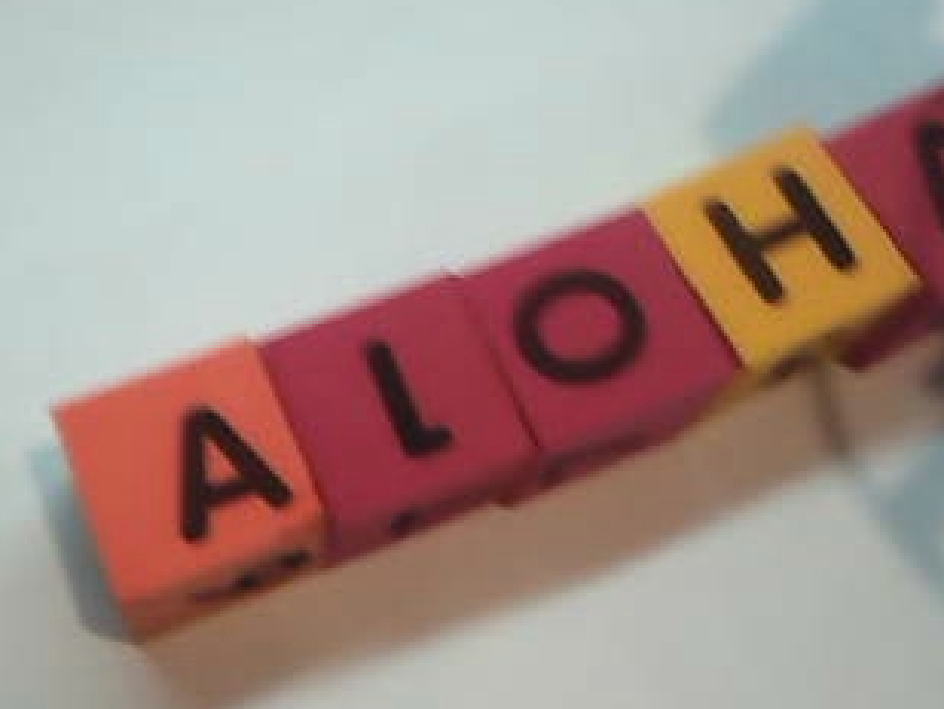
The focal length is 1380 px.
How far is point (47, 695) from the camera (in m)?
0.342
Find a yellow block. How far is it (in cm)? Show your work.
Location: (777, 246)
Edges: (728, 160), (840, 339)
Span in pixels = sqrt((840 - 728)^2 + (339 - 160)^2) = 211 px
Physical span: about 5.0 cm
Distance = focal length * physical span / span in pixels = 1380 * 5.0 / 211 = 32.7 cm
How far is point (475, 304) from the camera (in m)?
0.327
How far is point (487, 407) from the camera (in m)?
0.317
